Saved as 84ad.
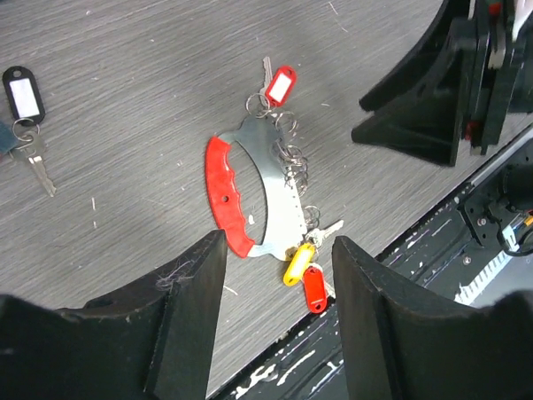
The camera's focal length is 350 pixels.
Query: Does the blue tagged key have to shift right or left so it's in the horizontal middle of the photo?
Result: right
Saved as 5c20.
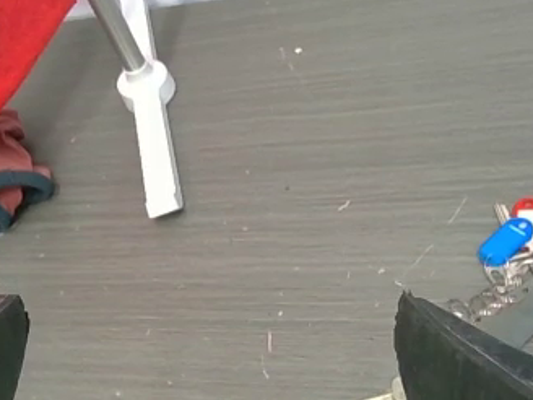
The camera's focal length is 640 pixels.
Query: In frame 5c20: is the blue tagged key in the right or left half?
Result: right
